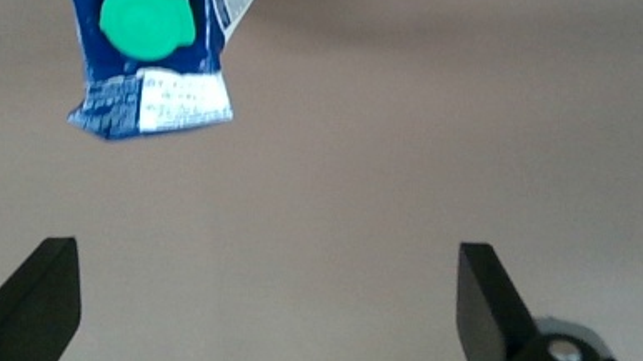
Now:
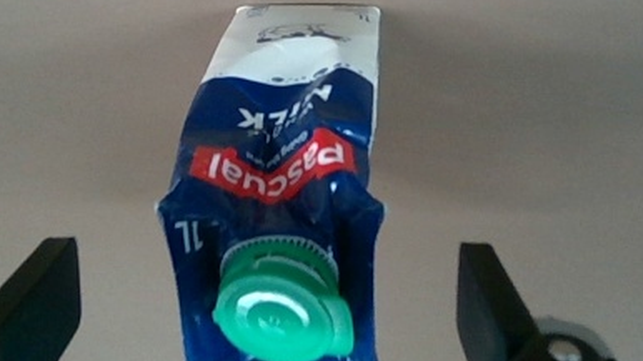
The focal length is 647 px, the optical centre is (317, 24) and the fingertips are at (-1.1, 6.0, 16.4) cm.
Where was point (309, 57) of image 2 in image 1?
out of view
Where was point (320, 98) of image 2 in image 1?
out of view
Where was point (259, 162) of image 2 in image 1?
out of view
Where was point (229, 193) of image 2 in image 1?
out of view
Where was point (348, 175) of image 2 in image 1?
out of view
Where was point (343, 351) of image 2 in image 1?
[189, 40]
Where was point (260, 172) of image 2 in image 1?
out of view
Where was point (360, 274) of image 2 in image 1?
out of view
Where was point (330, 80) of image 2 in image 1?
out of view
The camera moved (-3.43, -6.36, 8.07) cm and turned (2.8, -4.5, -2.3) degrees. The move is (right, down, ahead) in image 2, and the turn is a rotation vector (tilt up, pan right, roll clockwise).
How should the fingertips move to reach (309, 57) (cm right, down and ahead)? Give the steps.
Match in image 1: out of view, so can't triangulate
Estimated depth ≈ 24.5 cm
Right of the camera = (x − centre x) × depth ÷ focal length = (309 − 317) × 24.5 ÷ 647 = -0.3 cm
Down from the camera = (y − centre y) × depth ÷ focal length = (57 − 24) × 24.5 ÷ 647 = 1.2 cm
Offset = (right, down, depth) − fingertips = (-0.3, 1.2, 24.5) − (-1.1, 6.0, 16.4) = (0.8, -4.8, 8.1) cm
If I closed now, would that point be between the fingertips? no
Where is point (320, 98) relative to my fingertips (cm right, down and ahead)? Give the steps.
Match in image 1: out of view, so can't triangulate
Estimated depth ≈ 20.7 cm
Right of the camera = (x − centre x) × depth ÷ focal length = (320 − 317) × 20.7 ÷ 647 = 0.1 cm
Down from the camera = (y − centre y) × depth ÷ focal length = (98 − 24) × 20.7 ÷ 647 = 2.4 cm
Offset = (right, down, depth) − fingertips = (0.1, 2.4, 20.7) − (-1.1, 6.0, 16.4) = (1.2, -3.6, 4.3) cm
If I closed now, would that point be between the fingertips? no
